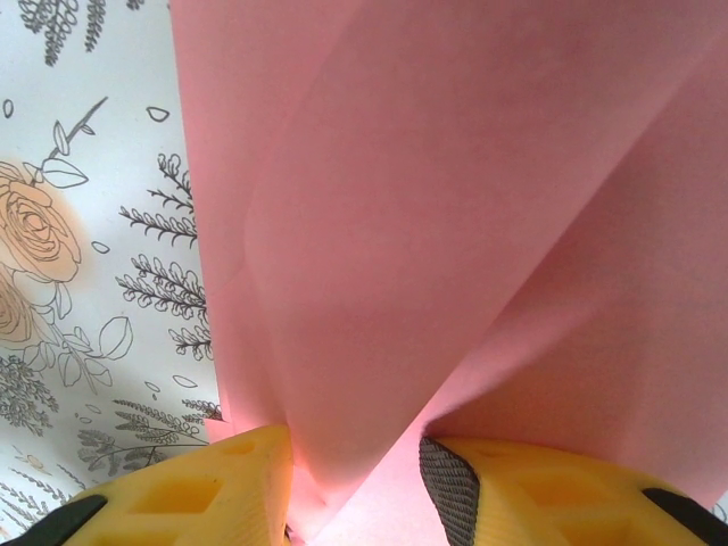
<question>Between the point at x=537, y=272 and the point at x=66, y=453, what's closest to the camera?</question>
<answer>The point at x=537, y=272.</answer>
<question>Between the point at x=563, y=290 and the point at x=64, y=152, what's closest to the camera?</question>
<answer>The point at x=563, y=290.</answer>
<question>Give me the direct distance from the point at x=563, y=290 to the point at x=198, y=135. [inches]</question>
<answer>2.4 inches.</answer>
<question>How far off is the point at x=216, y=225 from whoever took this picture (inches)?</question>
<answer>3.1 inches.</answer>
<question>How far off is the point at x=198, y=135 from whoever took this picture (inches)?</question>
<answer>2.8 inches.</answer>
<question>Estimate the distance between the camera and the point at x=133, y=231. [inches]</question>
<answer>3.5 inches.</answer>
